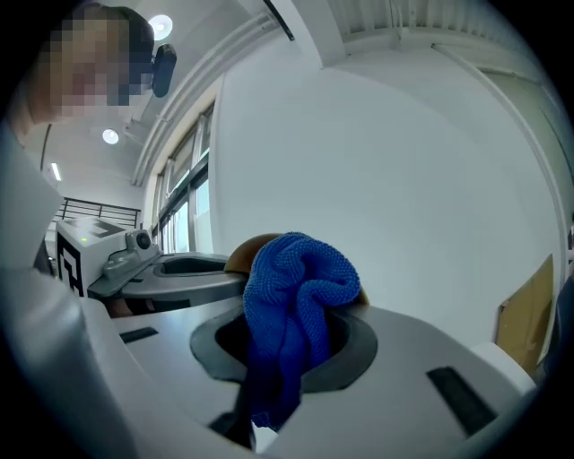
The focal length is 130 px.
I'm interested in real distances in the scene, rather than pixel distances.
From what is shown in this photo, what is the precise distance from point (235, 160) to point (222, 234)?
1.713 feet

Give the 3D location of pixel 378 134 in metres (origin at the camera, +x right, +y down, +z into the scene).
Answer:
(0.413, -0.405, 0.464)

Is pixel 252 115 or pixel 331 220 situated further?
pixel 252 115

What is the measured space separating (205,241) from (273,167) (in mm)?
1267

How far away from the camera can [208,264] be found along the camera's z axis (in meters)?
0.137

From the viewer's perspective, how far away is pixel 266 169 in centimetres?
72.7

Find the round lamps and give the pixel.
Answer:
[160,24]

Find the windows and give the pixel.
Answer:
(185, 220)

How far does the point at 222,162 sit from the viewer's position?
3.097ft

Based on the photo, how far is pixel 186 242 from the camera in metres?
1.689

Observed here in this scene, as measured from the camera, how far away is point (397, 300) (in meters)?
0.380

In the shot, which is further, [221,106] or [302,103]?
[221,106]

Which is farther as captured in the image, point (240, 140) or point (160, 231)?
point (160, 231)

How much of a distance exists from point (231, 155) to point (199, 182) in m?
1.177

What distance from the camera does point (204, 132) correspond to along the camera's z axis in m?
2.105

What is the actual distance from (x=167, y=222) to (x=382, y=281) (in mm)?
3276

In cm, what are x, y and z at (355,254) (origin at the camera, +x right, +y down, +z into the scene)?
(26.7, 10.9, 47.9)

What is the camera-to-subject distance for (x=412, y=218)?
0.392 meters

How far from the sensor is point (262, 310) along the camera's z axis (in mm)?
66
